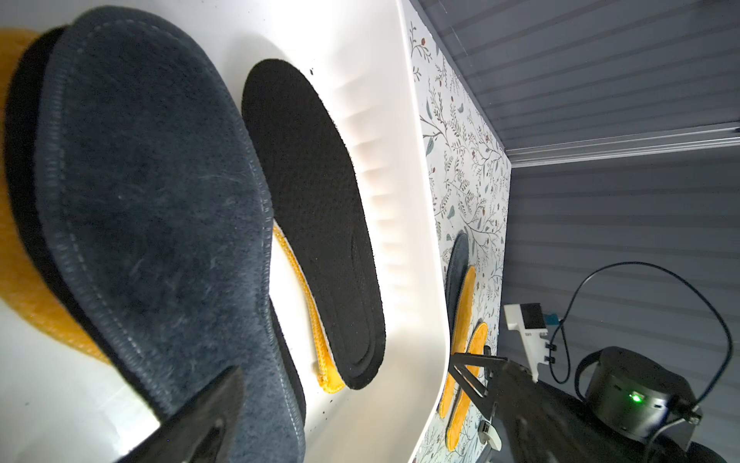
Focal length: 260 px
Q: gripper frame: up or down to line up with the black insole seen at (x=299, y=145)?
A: Up.
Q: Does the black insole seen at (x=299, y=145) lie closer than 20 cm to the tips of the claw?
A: Yes.
